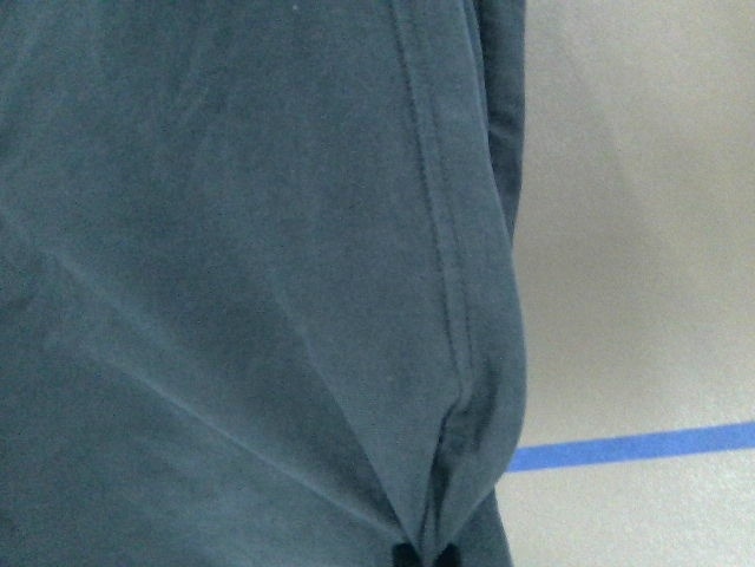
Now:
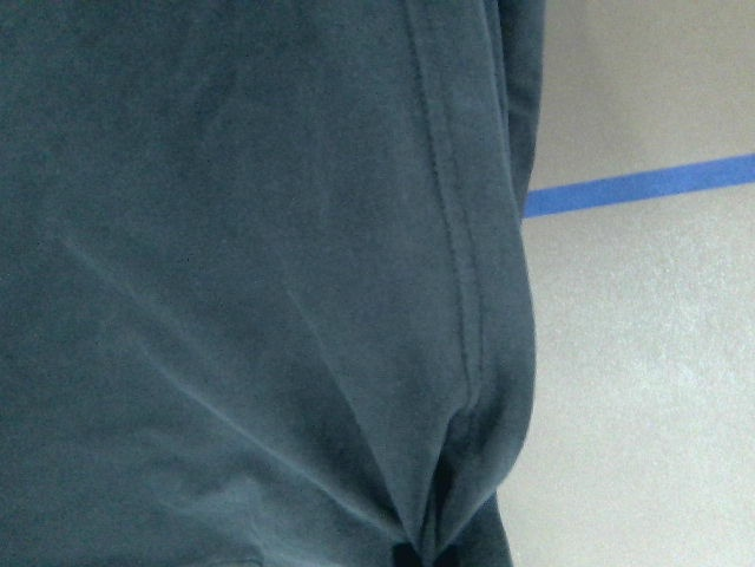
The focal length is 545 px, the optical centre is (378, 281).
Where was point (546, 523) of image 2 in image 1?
out of view
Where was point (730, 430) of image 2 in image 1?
out of view
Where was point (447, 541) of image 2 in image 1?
moved
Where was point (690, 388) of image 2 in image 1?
out of view
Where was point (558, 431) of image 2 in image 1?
out of view
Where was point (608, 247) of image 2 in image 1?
[702, 494]
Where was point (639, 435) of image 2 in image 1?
out of view
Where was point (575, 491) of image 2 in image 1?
out of view
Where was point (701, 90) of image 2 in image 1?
out of view
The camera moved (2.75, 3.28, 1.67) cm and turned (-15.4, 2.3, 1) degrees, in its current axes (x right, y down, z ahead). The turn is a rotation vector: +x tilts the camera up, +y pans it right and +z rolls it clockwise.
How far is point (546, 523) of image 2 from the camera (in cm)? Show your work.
Match in image 1: out of view, so can't triangulate
Depth ~ 26.4 cm
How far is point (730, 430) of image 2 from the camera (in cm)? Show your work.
Match in image 1: out of view, so can't triangulate
Depth ~ 22.6 cm
